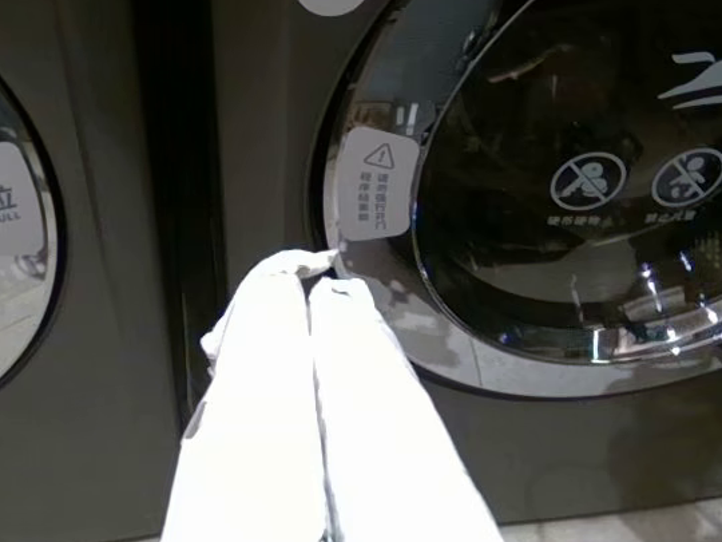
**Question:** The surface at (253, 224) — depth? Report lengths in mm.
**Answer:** 671 millimeters or so.

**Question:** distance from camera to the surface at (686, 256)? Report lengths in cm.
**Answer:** Depth: 77.5 centimeters.

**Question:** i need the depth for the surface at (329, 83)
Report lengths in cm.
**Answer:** The depth is 57.2 centimeters.

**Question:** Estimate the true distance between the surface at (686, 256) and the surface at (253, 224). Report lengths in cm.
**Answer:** I get 36.1 centimeters.

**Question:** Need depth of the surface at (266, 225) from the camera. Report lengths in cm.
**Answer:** Around 66.9 centimeters.

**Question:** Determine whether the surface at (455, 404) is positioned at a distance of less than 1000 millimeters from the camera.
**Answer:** Yep

